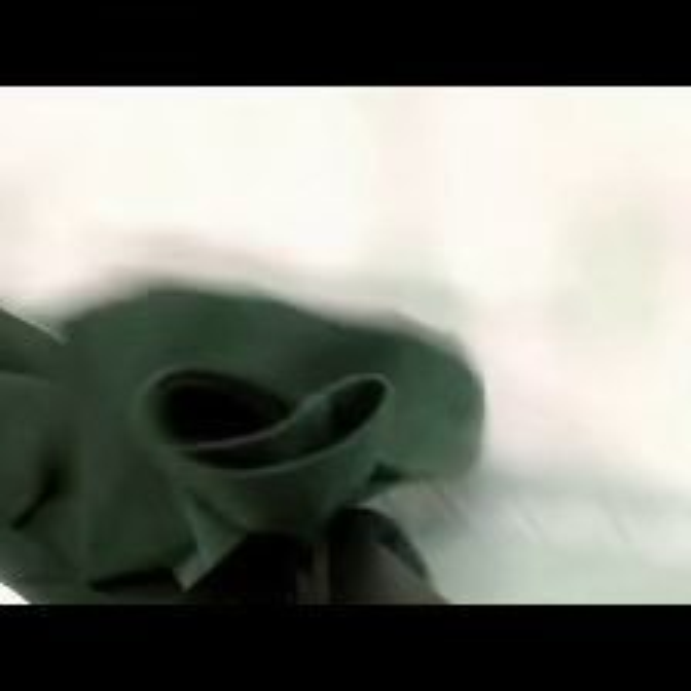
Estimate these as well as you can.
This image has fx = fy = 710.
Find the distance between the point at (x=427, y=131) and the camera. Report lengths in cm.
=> 27.8 cm
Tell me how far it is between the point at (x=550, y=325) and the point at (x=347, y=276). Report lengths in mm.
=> 96 mm
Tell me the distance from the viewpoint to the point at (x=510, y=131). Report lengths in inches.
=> 10.1 in
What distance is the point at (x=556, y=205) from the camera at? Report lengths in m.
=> 0.254 m
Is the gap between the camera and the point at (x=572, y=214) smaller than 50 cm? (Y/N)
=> Y
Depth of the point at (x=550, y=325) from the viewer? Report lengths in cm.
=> 26.7 cm
